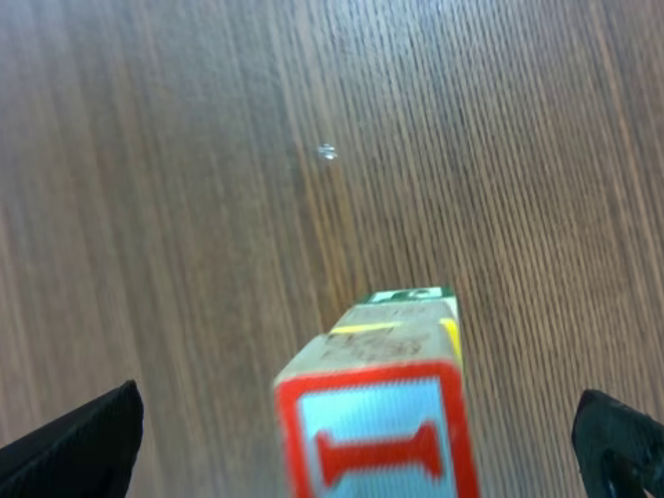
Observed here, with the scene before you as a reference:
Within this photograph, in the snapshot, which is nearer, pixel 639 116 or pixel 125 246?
pixel 639 116

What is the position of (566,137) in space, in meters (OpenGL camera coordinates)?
(0.080, 0.038, -0.148)

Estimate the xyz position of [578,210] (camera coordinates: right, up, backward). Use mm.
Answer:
(84, 13, -148)

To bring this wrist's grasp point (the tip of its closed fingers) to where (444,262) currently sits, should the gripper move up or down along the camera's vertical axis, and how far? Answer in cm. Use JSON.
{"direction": "up", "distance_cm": 3.0}

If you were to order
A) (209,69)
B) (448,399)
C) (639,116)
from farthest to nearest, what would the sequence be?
(209,69) > (639,116) > (448,399)

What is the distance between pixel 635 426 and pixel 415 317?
0.150 ft

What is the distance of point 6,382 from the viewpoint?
0.620ft

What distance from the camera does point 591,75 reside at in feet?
0.477

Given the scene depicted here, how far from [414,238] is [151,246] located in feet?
0.327

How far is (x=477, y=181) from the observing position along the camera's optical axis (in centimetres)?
15.3

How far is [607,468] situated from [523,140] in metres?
0.106

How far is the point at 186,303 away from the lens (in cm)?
17.4

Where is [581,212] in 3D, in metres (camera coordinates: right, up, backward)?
(0.085, 0.012, -0.147)

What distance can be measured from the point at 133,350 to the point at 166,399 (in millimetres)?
23

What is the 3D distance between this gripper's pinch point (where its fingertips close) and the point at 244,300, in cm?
8.5

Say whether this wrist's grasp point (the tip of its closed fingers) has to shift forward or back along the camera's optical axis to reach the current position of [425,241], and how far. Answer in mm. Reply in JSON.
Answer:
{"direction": "forward", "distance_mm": 62}

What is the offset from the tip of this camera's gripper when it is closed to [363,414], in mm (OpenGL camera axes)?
(-1, 9, 25)

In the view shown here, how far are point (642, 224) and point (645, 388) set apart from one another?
2.19 inches

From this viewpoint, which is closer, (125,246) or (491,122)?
(491,122)

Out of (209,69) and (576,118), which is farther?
(209,69)

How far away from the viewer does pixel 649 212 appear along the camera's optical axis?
14.4 cm

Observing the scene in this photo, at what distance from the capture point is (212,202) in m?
0.170

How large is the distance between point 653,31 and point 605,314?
0.316ft

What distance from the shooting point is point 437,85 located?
0.505 feet

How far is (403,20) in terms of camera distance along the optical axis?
0.510 ft

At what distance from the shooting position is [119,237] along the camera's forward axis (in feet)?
0.583

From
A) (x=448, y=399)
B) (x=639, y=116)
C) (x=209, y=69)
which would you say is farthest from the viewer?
(x=209, y=69)
